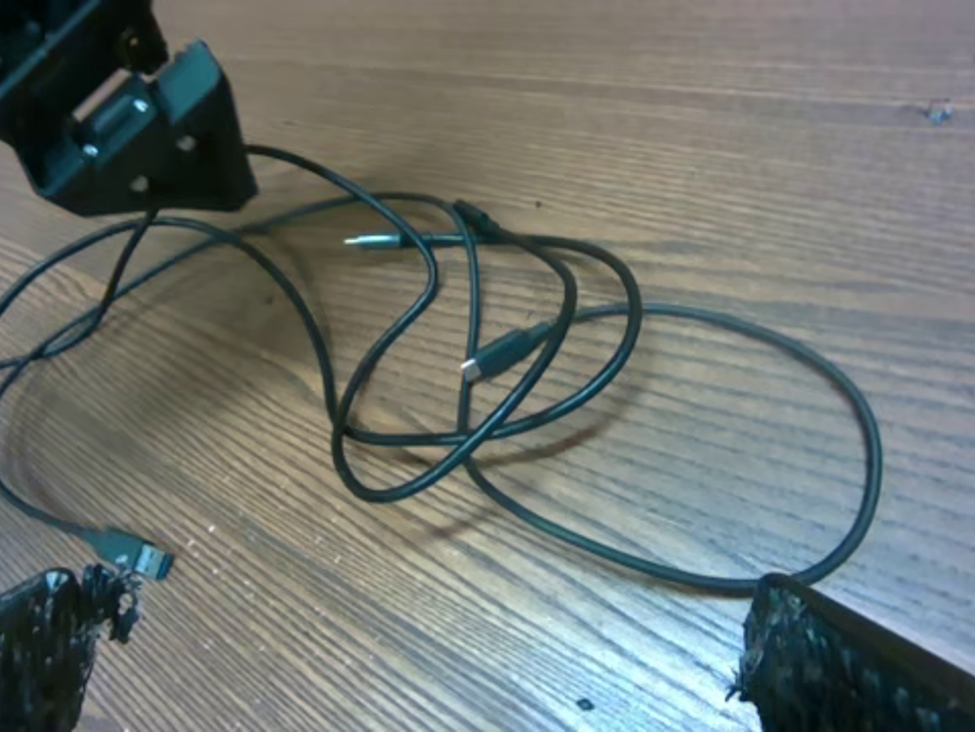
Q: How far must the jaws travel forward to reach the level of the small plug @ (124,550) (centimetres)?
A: 16.0
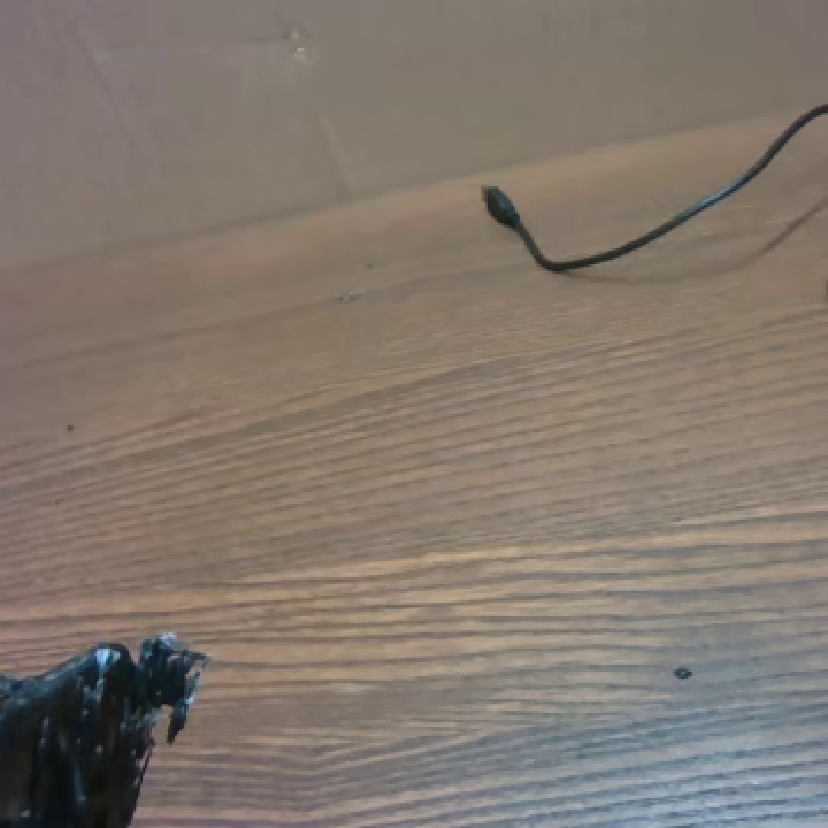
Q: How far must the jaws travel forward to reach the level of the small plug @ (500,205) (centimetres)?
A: 43.1
